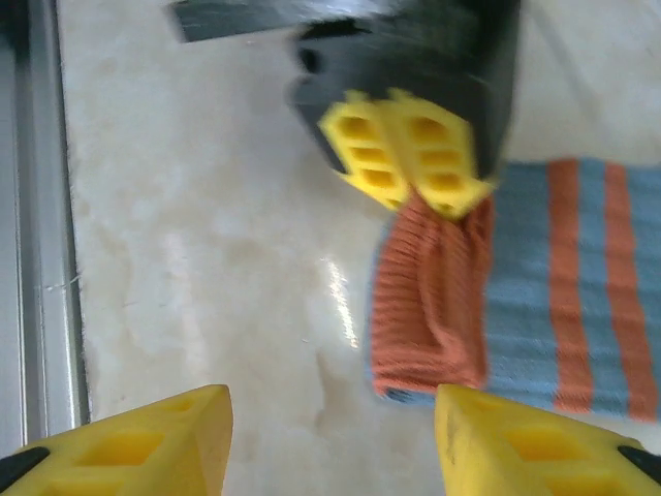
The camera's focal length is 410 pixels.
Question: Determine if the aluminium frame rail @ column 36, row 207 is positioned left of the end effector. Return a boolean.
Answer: true

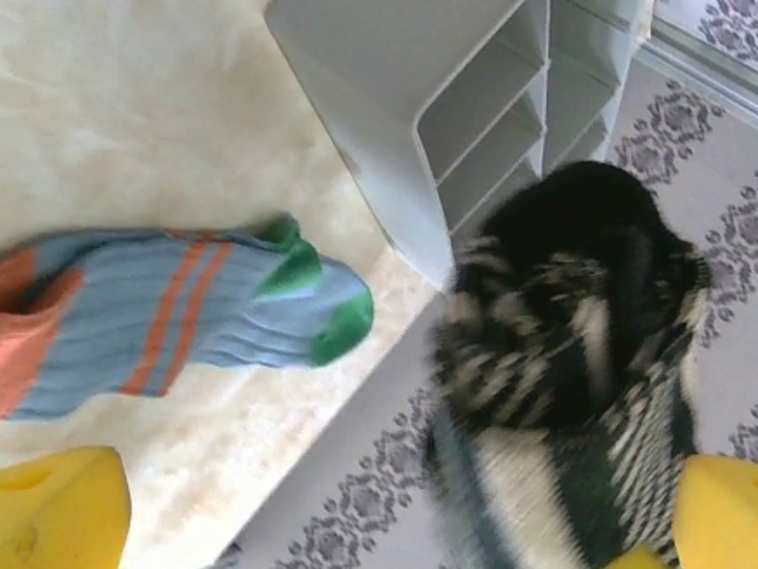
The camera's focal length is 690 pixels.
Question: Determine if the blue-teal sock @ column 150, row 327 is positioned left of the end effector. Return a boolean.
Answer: true

